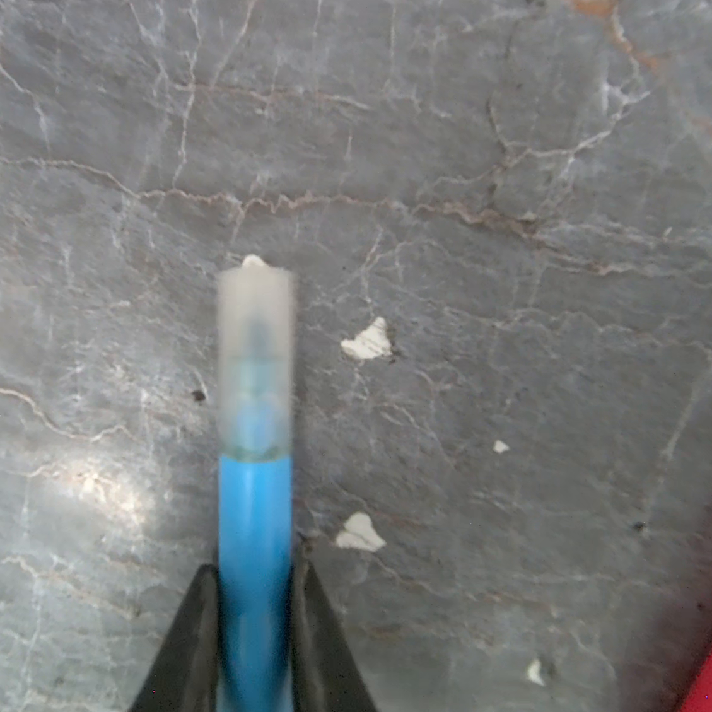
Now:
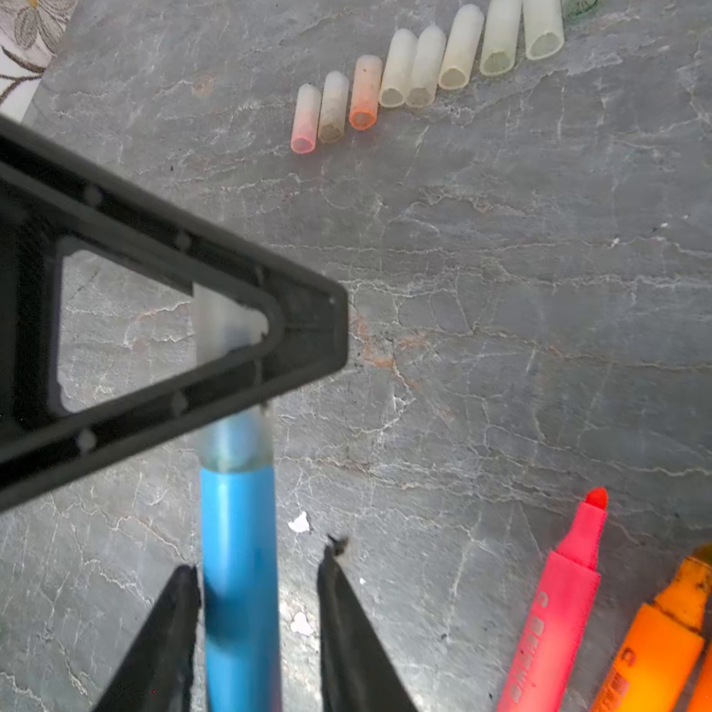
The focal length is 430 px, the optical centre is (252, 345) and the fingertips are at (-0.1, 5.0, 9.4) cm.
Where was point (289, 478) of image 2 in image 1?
[350, 247]
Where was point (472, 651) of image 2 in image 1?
[681, 544]
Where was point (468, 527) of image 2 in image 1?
[710, 345]
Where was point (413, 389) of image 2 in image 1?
[647, 72]
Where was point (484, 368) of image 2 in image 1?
out of view
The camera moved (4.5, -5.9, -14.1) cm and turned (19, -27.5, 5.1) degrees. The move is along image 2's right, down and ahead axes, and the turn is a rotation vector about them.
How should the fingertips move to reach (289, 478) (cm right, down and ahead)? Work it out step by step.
In image 1: (350, 247)
Lens distortion: small
Without the rotation = (350, 247) rotated by (-19, 27.5, -5.1) degrees = (606, 366)
Disparity in x = 606 - 289 = 317 px
Pixels from centre = 606 - 252 = 354 px
Depth = (focal length × move right - pixels from centre × move ahead) / disparity = (430 × 4.5 - 354 × (-14.1)) / 317 = (1935 - (-4991.4)) / 317 = 6926.4 / 317 = 21.8 cm
Right of the camera ≈ 1.9 cm
Down from the camera ≈ 6.4 cm
Offset = (right, down, depth) - fingertips = (1.9, 6.4, 21.8) - (-0.1, 5.0, 9.4) = (2.0, 1.4, 12.4) cm
Between the fingers? no
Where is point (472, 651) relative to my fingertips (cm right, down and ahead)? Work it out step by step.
In image 1: (681, 544)
Lens distortion: small
Without the rotation = (681, 544) rotated by (-19, 27.5, -5.1) degrees = (2643, 1348)
Disparity in x = 2643 - 472 = 2171 px
Pixels from centre = 2643 - 252 = 2391 px
Depth = (focal length × move right - pixels from centre × move ahead) / disparity = (430 × 4.5 - 2391 × (-14.1)) / 2171 = (1935 - (-33713.1)) / 2171 = 35648.1 / 2171 = 16.4 cm
Right of the camera ≈ 8.4 cm
Down from the camera ≈ 11.0 cm
Offset = (right, down, depth) - fingertips = (8.4, 11.0, 16.4) - (-0.1, 5.0, 9.4) = (8.5, 6.0, 7.0) cm
Between the fingers? no
